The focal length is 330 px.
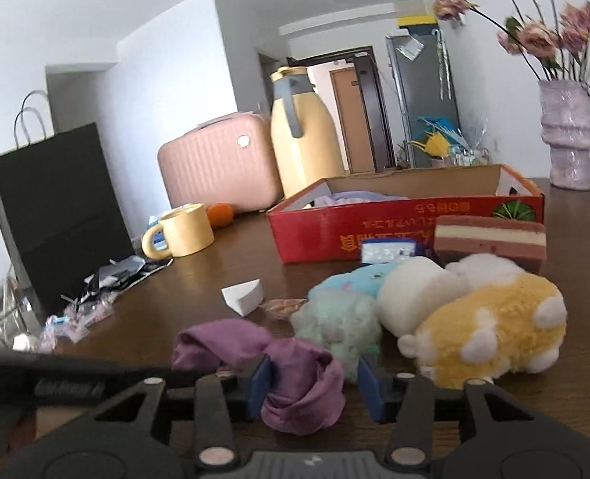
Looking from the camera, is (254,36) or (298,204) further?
(254,36)

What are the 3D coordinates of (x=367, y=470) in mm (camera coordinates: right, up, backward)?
(14, -44, -50)

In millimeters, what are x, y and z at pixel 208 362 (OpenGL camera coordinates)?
(-53, -72, -180)

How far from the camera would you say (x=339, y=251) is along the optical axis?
1.292 feet

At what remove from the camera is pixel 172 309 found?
0.379 meters

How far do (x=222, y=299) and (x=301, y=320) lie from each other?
0.627ft

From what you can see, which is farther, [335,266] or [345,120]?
[345,120]

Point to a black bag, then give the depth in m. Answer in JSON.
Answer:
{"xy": [59, 213], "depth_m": 0.511}

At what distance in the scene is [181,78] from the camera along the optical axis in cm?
286.5

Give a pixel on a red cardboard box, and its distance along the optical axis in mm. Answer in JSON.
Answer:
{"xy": [400, 226], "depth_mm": 349}

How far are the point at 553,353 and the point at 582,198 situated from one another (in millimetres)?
530

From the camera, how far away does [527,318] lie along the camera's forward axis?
5.62 inches

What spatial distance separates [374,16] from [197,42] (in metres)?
2.621

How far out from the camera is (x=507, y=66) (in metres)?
1.221

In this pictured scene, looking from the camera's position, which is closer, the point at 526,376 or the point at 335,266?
the point at 526,376

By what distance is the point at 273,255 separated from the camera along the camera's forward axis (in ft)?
1.567

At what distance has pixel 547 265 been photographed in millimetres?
269

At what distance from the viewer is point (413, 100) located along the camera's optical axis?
282.6 cm

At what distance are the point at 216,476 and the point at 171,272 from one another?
51.1cm
